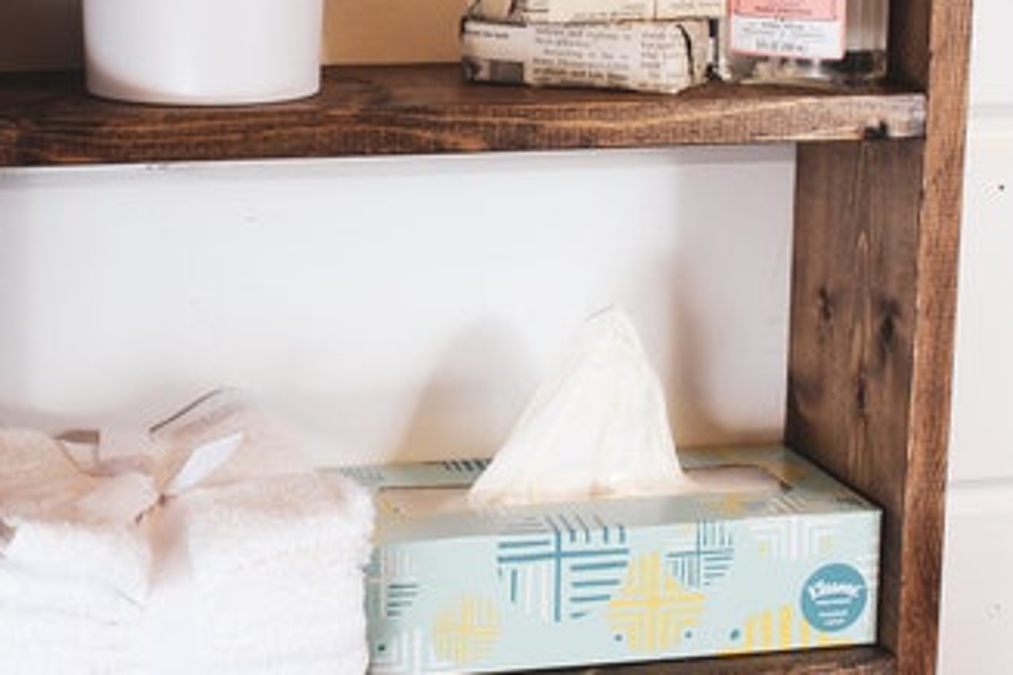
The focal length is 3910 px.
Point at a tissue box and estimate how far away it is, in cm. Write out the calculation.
Position in the image: (614, 571)
Opposite edges: (367, 583), (875, 552)
Apparent size = sqrt((875 - 367)^2 + (583 - 552)^2) = 509 px
Real size: about 19.8 cm
Depth = focal length * real size / apparent size = 3910 * 19.8 / 509 = 152.1 cm
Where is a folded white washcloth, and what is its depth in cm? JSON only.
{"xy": [150, 580], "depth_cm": 145.8}
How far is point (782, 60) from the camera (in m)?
1.508
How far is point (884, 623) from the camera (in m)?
1.555
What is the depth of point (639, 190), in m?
1.640
